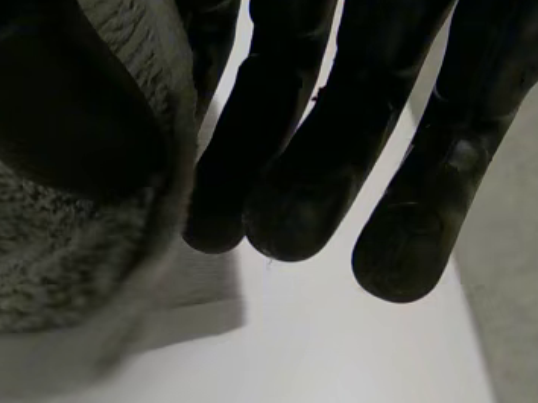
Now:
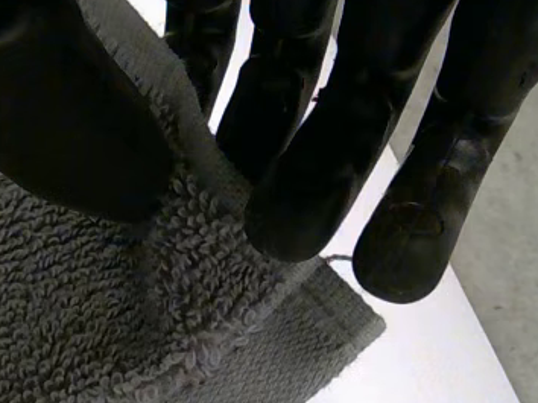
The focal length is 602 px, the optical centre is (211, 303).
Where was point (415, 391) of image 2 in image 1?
[384, 336]
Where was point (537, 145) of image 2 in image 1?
[534, 160]
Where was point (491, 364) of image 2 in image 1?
[465, 329]
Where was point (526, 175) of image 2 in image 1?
[522, 184]
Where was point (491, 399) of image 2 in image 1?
[455, 355]
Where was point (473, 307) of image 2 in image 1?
[462, 283]
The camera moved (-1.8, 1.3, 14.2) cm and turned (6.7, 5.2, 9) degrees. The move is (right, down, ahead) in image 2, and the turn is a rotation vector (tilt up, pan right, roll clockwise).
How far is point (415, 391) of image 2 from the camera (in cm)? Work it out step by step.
Match in image 1: (384, 336)
Lens distortion: small
Corrected for the turn = (384, 336) rotated by (-6.7, -5.2, -9) degrees = (336, 383)
Disparity in x = 336 - 415 = -79 px
Pixels from centre = 336 - 211 = 125 px
Depth = (focal length * move right - pixels from centre * move ahead) / disparity = (602 * (-1.8) - 125 * 14.2) / (-79) = (-1083.6 - 1775) / (-79) = -2858.6 / (-79) = 36.2 cm
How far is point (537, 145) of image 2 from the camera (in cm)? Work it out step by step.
Match in image 1: (534, 160)
Lens distortion: small
Corrected for the turn = (534, 160) rotated by (-6.7, -5.2, -9) degrees = (441, 196)
Disparity in x = 441 - 537 = -96 px
Pixels from centre = 441 - 211 = 230 px
Depth = (focal length * move right - pixels from centre * move ahead) / disparity = (602 * (-1.8) - 230 * 14.2) / (-96) = (-1083.6 - 3266) / (-96) = -4349.6 / (-96) = 45.3 cm
